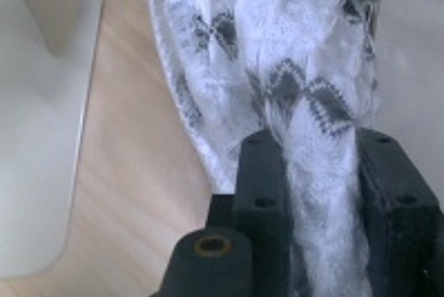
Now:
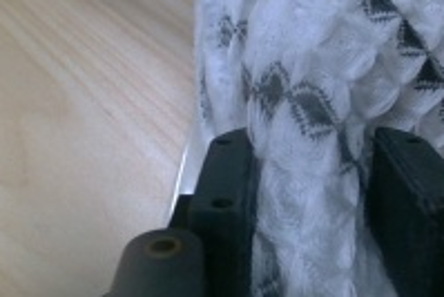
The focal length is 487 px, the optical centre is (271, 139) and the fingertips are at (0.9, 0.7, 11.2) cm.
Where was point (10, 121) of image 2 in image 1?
[176, 172]
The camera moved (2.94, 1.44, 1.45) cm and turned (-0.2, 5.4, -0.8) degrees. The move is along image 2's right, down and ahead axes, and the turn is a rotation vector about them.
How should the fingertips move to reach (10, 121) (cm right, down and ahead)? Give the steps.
Same point in image 1: (176, 172)
Lens distortion: small
Without the rotation = (176, 172) rotated by (0.2, -5.4, 0.8) degrees = (127, 169)
Disparity in x = 127 - 10 = 117 px
Pixels from centre = 127 - 271 = -144 px
Depth = (focal length * move right - pixels from centre * move ahead) / disparity = (487 * 2.94 - (-144) * 1.45) / 117 = (1431.78 - (-208.8)) / 117 = 1640.58 / 117 = 14.0 cm
Right of the camera = (x - centre x) * depth / focal length = (10 - 271) * 14.0 / 487 = -7.5 cm
Down from the camera = (y - centre y) * depth / focal length = (121 - 139) * 14.0 / 487 = -0.5 cm
From the fingertips = (right, down, depth) - fingertips = (-7.5, -0.5, 14.0) - (0.9, 0.7, 11.2) = (-8.4, -1.2, 2.8) cm
Would the fingertips close on that exact spot? no
